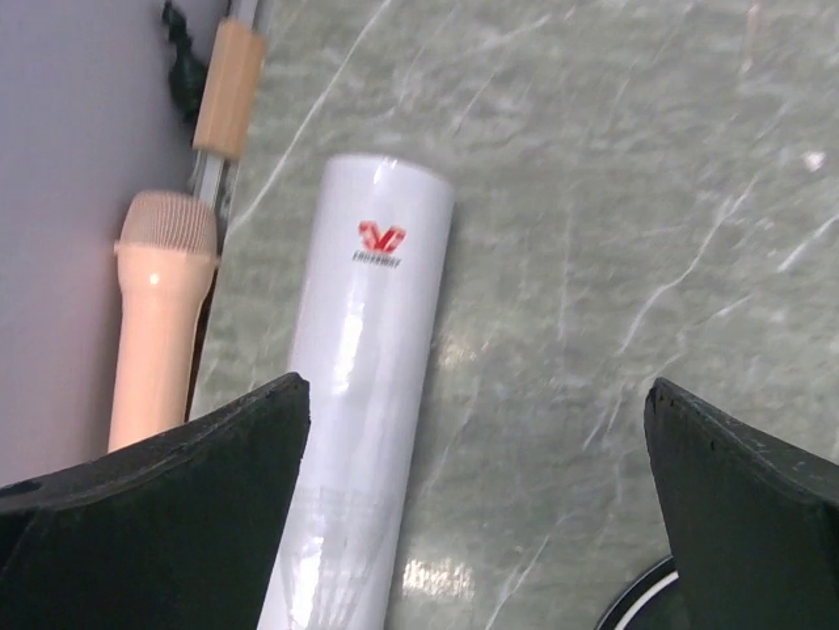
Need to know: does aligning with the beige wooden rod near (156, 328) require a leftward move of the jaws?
yes
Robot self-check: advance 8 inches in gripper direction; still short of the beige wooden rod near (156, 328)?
no
